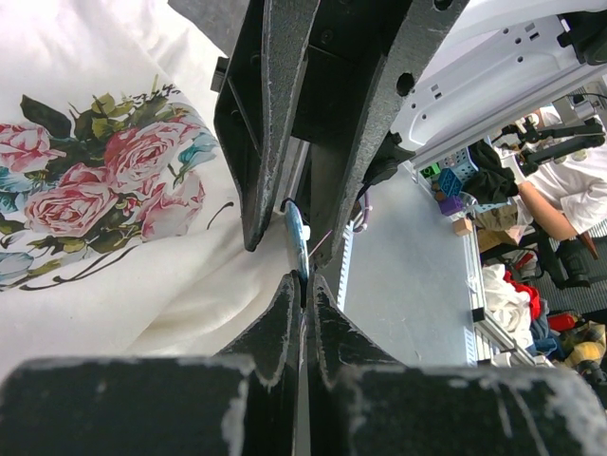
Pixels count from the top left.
Is it the case that the spot at (260, 194) lies farther from the camera than the spot at (395, 291)?

No

Distance between the spot at (524, 156) and the spot at (421, 355) please
Reply in plain English.

Roughly 987 millimeters in a straight line.

I need to know which is nearer the camera, the spot at (524, 156) or the spot at (421, 355). Reply in plain English.

The spot at (421, 355) is nearer.

How far is it from the spot at (40, 372) over to the spot at (395, 291)? Reply in plain English.

Looks like 642 millimeters.

Which lies at a shorter distance from the camera: the spot at (40, 372) or the spot at (378, 254)? Reply in plain English.

Looks like the spot at (40, 372).

How far is the spot at (260, 194) located from the spot at (146, 208)? Reply in plain English.

roughly 228 millimeters

How far is the spot at (146, 208) from where the picture was taken? Reply in plain English.

It's 351 millimeters away.

